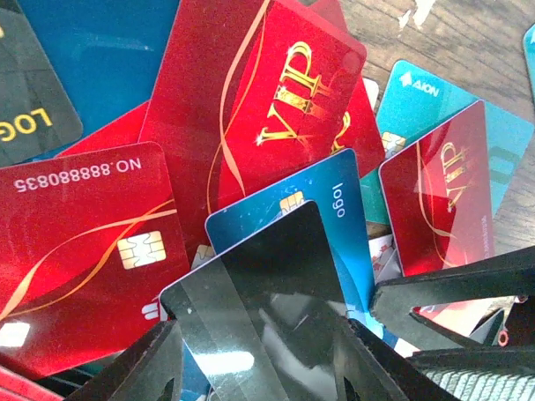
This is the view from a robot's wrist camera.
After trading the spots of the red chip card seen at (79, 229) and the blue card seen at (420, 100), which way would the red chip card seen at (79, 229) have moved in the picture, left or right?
right
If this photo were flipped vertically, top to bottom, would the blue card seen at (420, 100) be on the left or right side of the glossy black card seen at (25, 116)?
right
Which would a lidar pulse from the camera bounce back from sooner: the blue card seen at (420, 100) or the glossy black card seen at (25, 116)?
the glossy black card
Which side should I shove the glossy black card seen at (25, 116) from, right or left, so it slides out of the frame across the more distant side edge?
left
